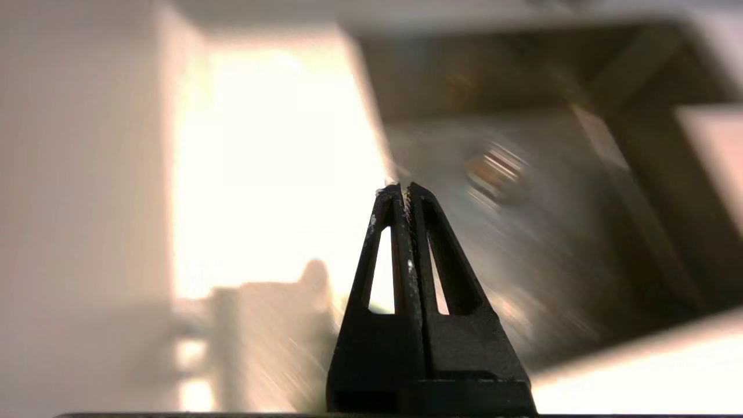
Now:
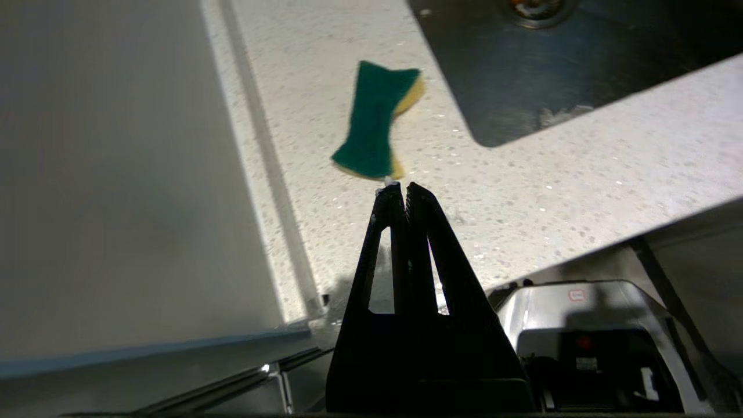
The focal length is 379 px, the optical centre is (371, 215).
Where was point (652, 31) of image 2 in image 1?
[590, 236]
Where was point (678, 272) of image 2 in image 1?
out of view
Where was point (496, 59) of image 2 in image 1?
[456, 231]
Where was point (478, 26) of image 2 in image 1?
[443, 193]
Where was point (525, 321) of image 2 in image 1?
out of view
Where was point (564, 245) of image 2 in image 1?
out of view
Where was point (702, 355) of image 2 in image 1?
out of view
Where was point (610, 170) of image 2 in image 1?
out of view
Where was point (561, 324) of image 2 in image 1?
out of view
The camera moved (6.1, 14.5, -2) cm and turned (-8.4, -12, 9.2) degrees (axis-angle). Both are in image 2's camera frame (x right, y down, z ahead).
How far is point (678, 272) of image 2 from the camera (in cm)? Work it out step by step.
In image 1: out of view, so can't triangulate
Depth by eye ≈ 88.7 cm
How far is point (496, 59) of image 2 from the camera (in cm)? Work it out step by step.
In image 1: (456, 231)
Lens distortion: small
Corrected for the turn = (456, 231) rotated by (8.4, 12, -9.2) degrees = (543, 153)
Parallax in y = 153 − 59 = 94 px
Pixels from centre = 153 − 215 = -62 px
Depth = (focal length × move down − pixels from centre × move ahead) / parallax = (379 × 14.5 − (-62) × (-2)) / 94 = (5495.5 − 124) / 94 = 5371.5 / 94 = 57.1 cm
